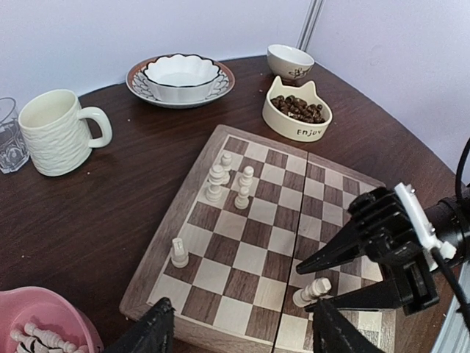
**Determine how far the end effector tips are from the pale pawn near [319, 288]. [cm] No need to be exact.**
12 cm away.

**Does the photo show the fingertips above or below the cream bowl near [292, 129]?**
The fingertips appear below the cream bowl near [292, 129] in the photo.

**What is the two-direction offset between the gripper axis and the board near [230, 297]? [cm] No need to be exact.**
To center the board near [230, 297] on the tool axis, the gripper moves 1 cm to the left and 10 cm down.

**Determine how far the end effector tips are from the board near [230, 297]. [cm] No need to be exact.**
13 cm away.

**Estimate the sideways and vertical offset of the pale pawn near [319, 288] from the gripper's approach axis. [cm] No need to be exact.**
The sideways and vertical offset from the gripper's axis to the pale pawn near [319, 288] is 6 cm to the right and 7 cm down.

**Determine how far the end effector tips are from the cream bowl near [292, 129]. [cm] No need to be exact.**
35 cm away.

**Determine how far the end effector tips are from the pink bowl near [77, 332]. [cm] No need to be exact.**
19 cm away.

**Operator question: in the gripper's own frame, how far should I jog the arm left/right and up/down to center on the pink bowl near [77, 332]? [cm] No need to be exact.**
You'd move 16 cm to the left and 11 cm down.

